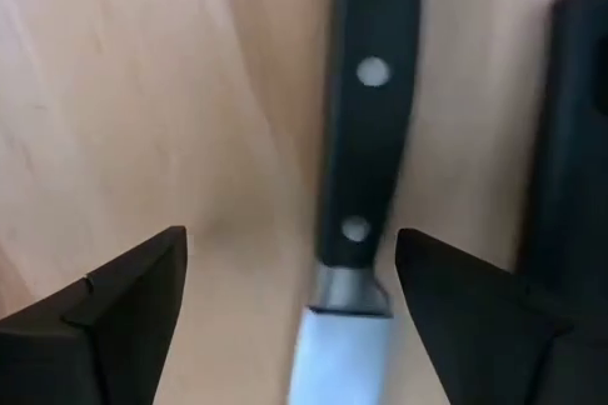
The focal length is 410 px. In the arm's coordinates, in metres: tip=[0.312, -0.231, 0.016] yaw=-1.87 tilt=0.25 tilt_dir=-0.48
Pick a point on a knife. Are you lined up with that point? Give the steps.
Knife: at (347, 318)
Where the gripper would land: (291, 248)
Gap right in the image ≈ 0.014 m
Gap up in the image ≈ -0.017 m
Image right, in the arm's axes = (cos(yaw), sin(yaw)) = (cos(-1.87), sin(-1.87)) = (-0.295, -0.956)
Image up, in the arm's axes = (-sin(yaw), cos(yaw)) = (0.956, -0.295)
Move = gap right × image right + gap up × image up = 0.014 × (-0.295, -0.956) + (-0.017) × (0.956, -0.295) = (-0.020, -0.008) m
New position = tip + move = (0.312, -0.231) + (-0.020, -0.008) = (0.292, -0.239) m
Length of the move = √((-0.020)² + (-0.008)²) = 0.022 m
Lined up (within 0.02 m)? 0.022 ≥ 0.02, so no
